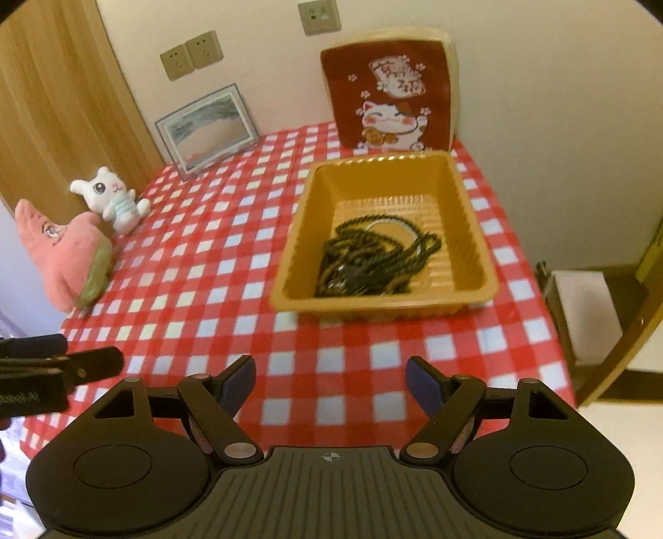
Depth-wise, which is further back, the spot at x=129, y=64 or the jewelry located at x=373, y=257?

the spot at x=129, y=64

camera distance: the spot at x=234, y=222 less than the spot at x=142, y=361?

no

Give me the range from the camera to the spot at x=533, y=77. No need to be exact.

54 centimetres

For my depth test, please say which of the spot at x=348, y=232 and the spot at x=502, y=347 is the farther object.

the spot at x=348, y=232

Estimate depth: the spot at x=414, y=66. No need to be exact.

40 centimetres

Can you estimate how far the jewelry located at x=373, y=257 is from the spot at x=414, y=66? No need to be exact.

35 centimetres

